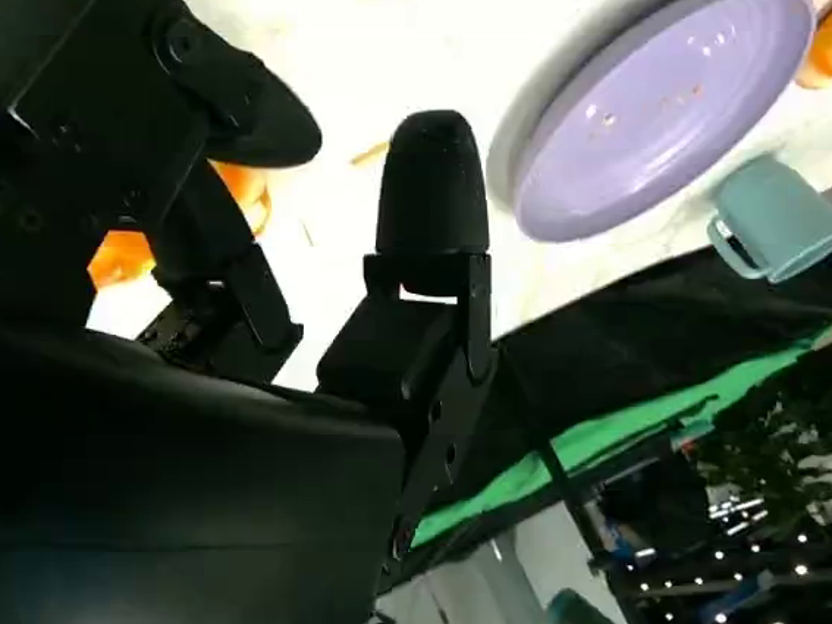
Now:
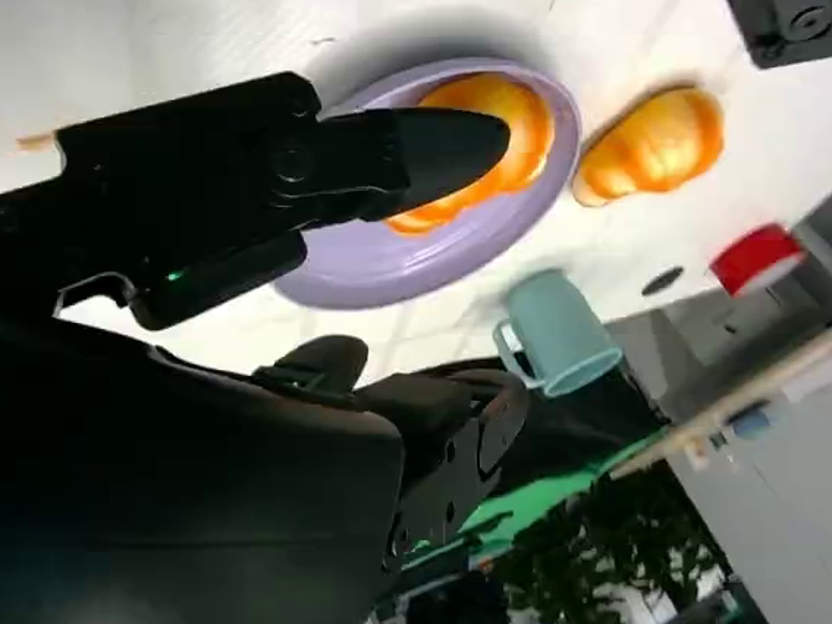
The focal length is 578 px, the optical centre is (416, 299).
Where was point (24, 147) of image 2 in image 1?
[355, 164]
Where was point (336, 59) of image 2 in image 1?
[586, 26]
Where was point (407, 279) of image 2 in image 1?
[632, 197]
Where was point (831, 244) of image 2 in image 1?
out of view
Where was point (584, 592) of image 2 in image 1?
[788, 465]
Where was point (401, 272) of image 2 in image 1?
[627, 191]
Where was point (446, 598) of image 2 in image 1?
[642, 479]
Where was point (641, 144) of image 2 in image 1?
out of view
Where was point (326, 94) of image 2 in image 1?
[575, 58]
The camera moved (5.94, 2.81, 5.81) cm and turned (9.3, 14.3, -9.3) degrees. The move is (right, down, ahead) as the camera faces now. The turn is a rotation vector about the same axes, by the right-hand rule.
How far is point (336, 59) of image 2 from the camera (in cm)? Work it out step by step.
Match in image 1: (586, 26)
Lens distortion: small
Corrected for the turn = (586, 26) rotated by (-9.3, -14.3, 9.3) degrees = (462, 159)
Disparity in x = 462 - 336 = 126 px
Pixels from centre = 462 - 416 = 46 px
Depth = (focal length * move right - pixels from centre * move ahead) / disparity = (578 * 5.94 - 46 * 5.81) / 126 = (3433.32 - 267.26) / 126 = 3166.06 / 126 = 25.1 cm
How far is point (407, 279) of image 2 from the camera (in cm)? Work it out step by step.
Match in image 1: (632, 197)
Lens distortion: small
Corrected for the turn = (632, 197) rotated by (-9.3, -14.3, 9.3) degrees = (483, 317)
Disparity in x = 483 - 407 = 76 px
Pixels from centre = 483 - 416 = 67 px
Depth = (focal length * move right - pixels from centre * move ahead) / disparity = (578 * 5.94 - 67 * 5.81) / 76 = (3433.32 - 389.27) / 76 = 3044.05 / 76 = 40.1 cm
